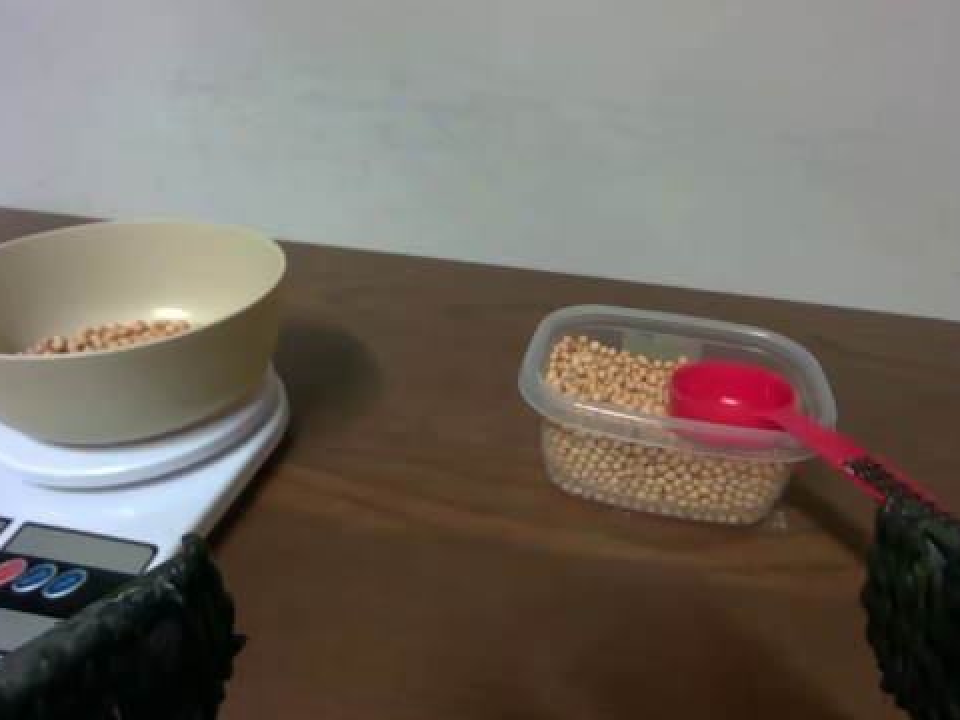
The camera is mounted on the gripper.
The distance from the camera to the scoop @ (727, 393) comes out to 346 mm.
The off-center distance of the white scale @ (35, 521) from the gripper centerline is 226 mm left.
Relative to the camera, the white scale sits at a depth of 293 mm.
Relative to my fingers, the scoop @ (727, 393) is on my right.
